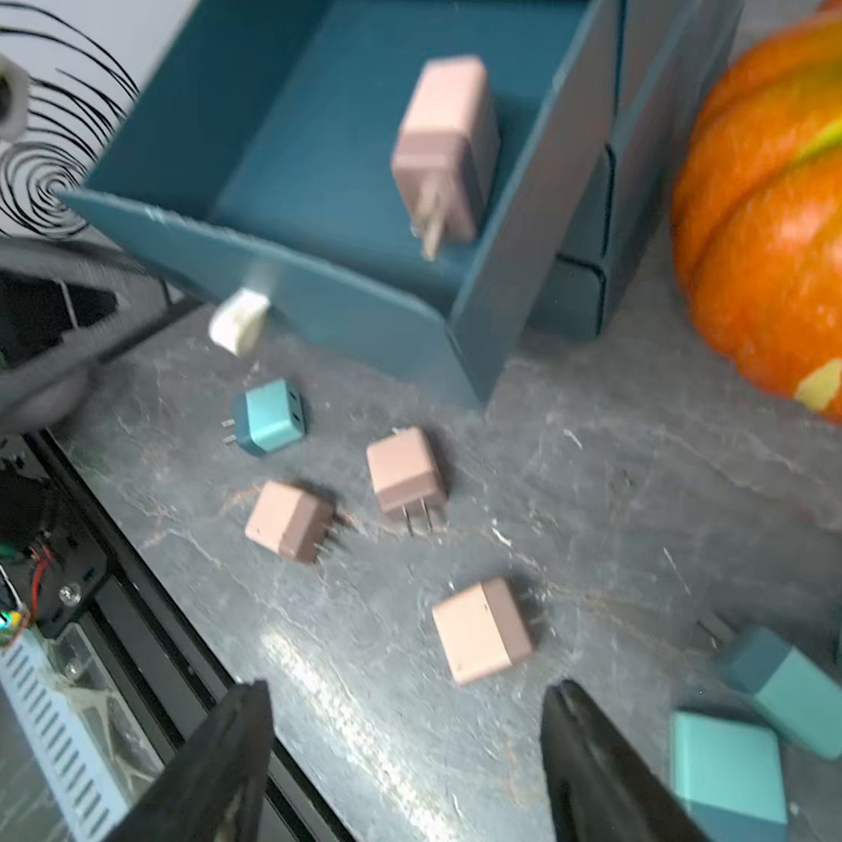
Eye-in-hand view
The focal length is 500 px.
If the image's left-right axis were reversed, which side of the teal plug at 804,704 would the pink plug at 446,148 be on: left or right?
Right

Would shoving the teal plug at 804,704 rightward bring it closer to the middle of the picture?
No

